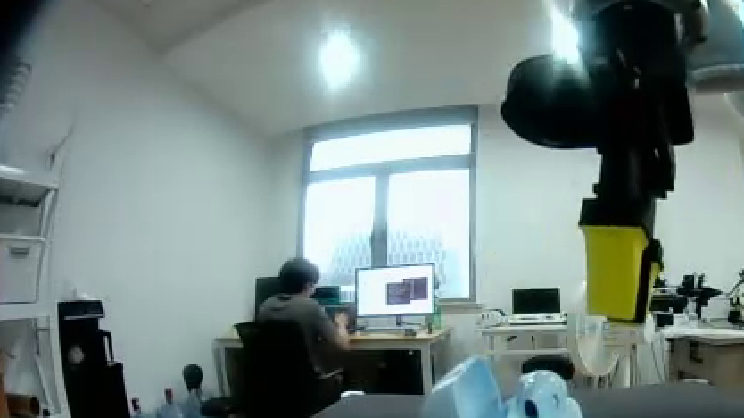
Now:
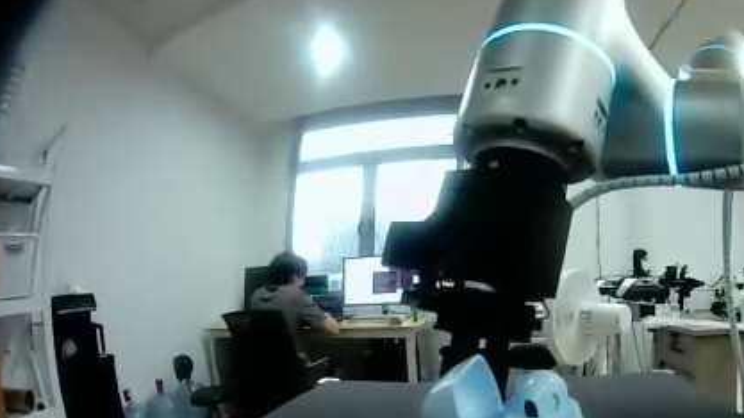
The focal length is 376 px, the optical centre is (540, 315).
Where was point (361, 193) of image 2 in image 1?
[373, 204]
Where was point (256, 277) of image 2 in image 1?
[266, 287]
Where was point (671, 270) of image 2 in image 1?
[689, 279]
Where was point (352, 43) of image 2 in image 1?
[365, 51]
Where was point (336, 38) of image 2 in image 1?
[349, 46]
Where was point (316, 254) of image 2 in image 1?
[327, 265]
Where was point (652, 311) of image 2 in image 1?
[670, 321]
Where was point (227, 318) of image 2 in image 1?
[238, 328]
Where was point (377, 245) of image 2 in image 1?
[390, 256]
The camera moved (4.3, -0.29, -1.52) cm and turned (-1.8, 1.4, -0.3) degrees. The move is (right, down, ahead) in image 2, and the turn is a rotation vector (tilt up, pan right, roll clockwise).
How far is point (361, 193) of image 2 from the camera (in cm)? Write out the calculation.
Same point in image 1: (373, 204)
Lens distortion: too large to triangulate
Depth by eye ≈ 275.2 cm
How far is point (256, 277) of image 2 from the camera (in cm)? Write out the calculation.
Same point in image 1: (266, 287)
Lens distortion: too large to triangulate
Depth by eye ≈ 215.5 cm
